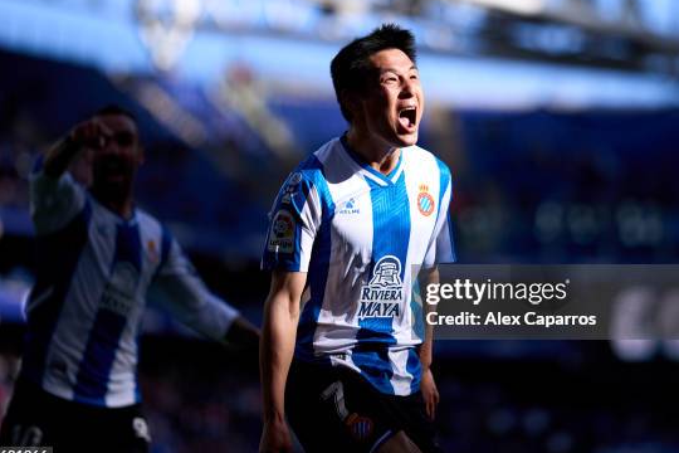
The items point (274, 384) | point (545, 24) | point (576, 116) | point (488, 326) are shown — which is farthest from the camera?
point (576, 116)

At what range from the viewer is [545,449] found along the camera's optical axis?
1930 inches

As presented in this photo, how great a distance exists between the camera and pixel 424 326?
26.4 ft

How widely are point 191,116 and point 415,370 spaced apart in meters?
54.6

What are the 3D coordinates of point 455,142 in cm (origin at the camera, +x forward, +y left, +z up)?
(5914, -300, 216)

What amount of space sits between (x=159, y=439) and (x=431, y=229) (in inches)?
1427

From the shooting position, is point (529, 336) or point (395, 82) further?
point (529, 336)

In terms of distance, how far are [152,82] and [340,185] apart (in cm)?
5482

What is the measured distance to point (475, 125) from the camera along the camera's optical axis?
59.4m

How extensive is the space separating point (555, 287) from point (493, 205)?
155 ft

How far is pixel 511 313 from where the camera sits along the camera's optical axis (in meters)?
9.85

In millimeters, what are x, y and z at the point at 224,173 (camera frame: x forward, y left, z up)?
(61623, 3096, 1438)

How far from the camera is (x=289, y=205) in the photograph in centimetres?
745

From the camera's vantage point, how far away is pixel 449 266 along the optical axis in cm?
843

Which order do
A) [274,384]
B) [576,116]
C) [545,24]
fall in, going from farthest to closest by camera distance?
1. [576,116]
2. [545,24]
3. [274,384]

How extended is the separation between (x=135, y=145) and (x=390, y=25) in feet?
9.44

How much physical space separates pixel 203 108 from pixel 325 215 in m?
55.6

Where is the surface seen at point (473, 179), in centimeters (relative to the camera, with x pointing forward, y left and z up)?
(5834, -341, 120)

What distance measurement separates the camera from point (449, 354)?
58074 millimetres

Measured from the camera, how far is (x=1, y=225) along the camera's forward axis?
53.8 meters

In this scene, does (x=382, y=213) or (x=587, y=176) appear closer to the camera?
(x=382, y=213)

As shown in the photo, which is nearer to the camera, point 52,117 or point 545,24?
point 545,24

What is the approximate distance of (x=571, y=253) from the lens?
55.8m
